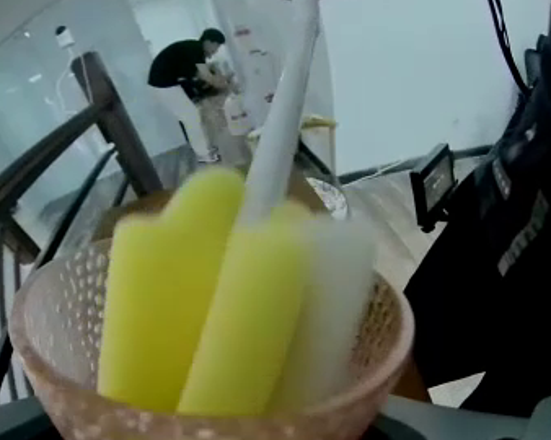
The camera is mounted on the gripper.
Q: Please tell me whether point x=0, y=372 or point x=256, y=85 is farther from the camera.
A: Point x=256, y=85
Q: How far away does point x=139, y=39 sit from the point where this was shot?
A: ~2.53 meters
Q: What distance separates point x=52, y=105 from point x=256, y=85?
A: ~2.83 meters
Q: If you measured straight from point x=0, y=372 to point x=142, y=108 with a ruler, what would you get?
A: ~3.63 meters
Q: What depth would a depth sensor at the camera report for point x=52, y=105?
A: ~2.46 meters
